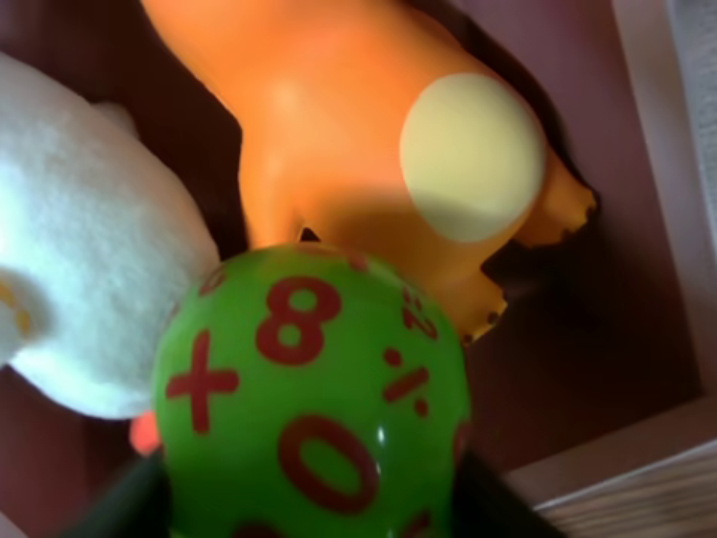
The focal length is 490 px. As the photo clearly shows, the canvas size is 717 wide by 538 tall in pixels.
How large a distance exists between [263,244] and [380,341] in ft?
0.222

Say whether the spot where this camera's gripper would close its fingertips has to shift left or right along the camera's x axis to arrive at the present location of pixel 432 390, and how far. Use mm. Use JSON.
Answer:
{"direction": "right", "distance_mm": 20}

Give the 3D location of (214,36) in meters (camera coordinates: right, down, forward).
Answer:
(-0.033, -0.053, 0.109)

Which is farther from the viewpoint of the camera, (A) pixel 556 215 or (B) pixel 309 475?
(A) pixel 556 215

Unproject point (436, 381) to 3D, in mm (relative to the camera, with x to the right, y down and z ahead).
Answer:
(12, 18, 77)

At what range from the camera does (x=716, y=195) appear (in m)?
0.196

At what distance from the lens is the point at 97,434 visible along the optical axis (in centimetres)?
17.3

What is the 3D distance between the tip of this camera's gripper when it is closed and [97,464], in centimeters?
11.6

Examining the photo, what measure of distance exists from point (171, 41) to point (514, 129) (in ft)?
0.287

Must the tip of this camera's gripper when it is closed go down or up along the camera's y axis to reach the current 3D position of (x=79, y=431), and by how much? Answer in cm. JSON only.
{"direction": "down", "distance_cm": 2.4}

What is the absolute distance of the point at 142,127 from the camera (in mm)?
164

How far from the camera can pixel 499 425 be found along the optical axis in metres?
0.149

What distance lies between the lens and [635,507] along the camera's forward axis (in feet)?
0.833

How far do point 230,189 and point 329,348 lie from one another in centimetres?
11.8

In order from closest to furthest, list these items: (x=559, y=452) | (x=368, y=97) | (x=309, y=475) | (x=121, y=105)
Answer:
(x=309, y=475) → (x=368, y=97) → (x=559, y=452) → (x=121, y=105)

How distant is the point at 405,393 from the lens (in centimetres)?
7.2

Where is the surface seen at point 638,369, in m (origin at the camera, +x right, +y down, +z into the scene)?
(0.076, 0.027, 0.138)

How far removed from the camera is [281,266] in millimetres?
81

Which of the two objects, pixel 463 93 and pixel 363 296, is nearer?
pixel 363 296

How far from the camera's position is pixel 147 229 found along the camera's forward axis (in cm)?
11.5

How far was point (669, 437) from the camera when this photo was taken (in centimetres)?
12.4

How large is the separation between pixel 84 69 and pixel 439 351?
0.152m

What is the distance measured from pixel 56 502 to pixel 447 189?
0.152 m

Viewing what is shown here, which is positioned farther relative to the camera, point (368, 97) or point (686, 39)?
point (686, 39)

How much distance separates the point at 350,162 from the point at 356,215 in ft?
0.043

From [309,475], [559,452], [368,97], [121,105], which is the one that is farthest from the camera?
[121,105]

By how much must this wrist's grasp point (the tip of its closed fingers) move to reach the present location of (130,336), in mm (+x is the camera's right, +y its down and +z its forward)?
(-47, -17, 19)
